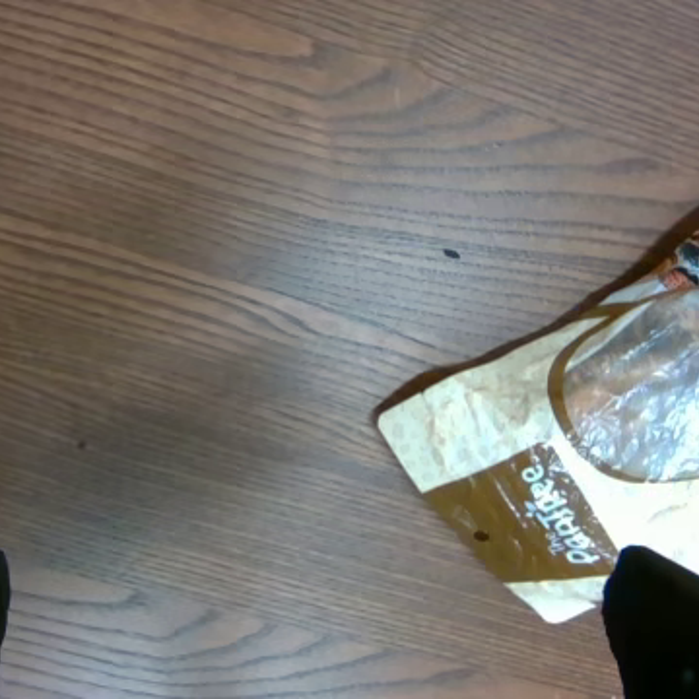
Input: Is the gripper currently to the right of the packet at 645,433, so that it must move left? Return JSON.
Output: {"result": false}
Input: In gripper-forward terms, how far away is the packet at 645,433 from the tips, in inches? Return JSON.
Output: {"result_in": 6.5}
